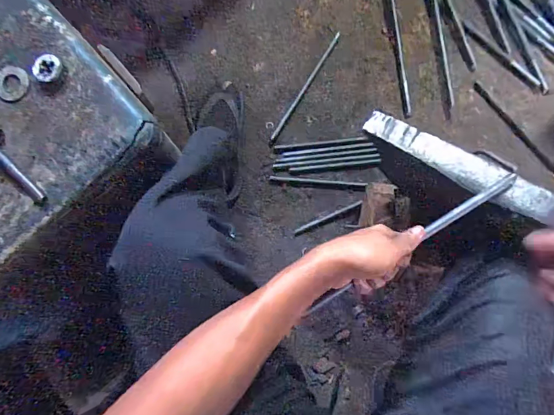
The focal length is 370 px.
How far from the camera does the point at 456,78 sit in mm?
839

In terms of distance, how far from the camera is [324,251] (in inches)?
15.13

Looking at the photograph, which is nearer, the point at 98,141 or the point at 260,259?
the point at 98,141

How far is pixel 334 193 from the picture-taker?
0.824 metres

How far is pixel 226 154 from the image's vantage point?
763 millimetres

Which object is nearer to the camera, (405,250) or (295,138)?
(405,250)

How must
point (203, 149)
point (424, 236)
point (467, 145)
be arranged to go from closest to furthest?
point (424, 236) < point (203, 149) < point (467, 145)

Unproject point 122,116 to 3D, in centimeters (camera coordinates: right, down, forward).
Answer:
(-18.3, -10.7, 43.8)

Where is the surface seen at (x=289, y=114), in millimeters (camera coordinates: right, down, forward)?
(29, -211, 835)

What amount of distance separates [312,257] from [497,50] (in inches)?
31.00

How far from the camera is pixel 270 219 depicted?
79.2 centimetres

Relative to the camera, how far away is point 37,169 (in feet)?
1.419

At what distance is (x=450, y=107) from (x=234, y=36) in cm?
50.8

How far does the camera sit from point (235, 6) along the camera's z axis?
82.0 centimetres

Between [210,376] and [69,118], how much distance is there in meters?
0.341

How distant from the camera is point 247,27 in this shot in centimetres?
82.9

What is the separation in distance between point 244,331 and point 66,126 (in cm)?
32.1

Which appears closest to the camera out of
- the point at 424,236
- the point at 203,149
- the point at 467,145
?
the point at 424,236

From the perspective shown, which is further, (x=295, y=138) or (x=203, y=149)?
(x=295, y=138)

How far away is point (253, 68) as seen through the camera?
0.827 m

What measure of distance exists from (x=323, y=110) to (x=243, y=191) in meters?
0.266

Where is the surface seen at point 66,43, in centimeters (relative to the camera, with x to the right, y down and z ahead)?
(-25.5, -19.9, 44.9)

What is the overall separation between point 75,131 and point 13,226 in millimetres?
128
